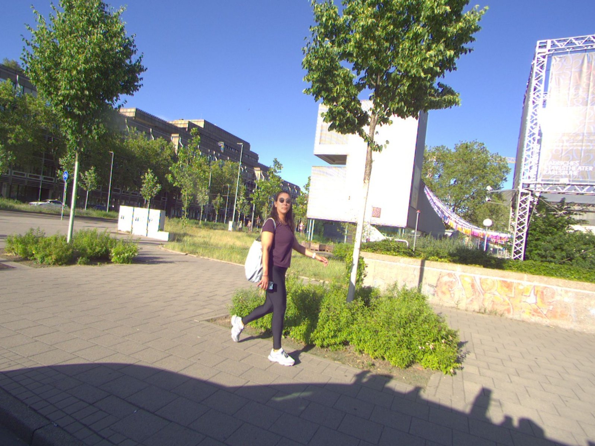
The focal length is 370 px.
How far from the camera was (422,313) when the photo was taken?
4.65 m

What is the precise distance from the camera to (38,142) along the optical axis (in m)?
54.1

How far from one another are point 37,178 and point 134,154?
669 inches

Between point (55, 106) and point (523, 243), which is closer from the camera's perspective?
point (55, 106)

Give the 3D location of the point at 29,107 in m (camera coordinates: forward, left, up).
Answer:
(50.48, 38.19, 15.80)

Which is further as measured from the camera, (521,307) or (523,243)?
(523,243)

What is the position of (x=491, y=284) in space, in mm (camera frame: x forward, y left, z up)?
(8011, -4089, -1257)

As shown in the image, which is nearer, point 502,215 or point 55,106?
point 55,106

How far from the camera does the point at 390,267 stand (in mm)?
8953

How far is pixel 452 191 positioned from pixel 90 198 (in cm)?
7166

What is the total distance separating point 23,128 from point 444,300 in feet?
200

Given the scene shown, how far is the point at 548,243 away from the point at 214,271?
1276 centimetres

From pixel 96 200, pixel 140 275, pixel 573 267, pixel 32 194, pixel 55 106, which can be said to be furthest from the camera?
pixel 96 200

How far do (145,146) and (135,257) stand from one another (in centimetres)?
6841

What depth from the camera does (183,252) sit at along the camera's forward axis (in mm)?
12200

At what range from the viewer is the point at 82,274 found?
6.82m

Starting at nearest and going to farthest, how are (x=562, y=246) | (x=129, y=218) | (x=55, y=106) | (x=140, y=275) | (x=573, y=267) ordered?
(x=140, y=275) < (x=55, y=106) < (x=573, y=267) < (x=562, y=246) < (x=129, y=218)

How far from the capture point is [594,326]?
7.24m

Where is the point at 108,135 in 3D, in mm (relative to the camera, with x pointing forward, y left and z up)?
(8994, 4745, 2106)

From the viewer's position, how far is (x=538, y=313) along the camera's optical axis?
25.1 feet

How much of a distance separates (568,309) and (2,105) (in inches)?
2633

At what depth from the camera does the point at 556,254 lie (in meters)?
13.4

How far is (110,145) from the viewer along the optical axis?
9.05 metres
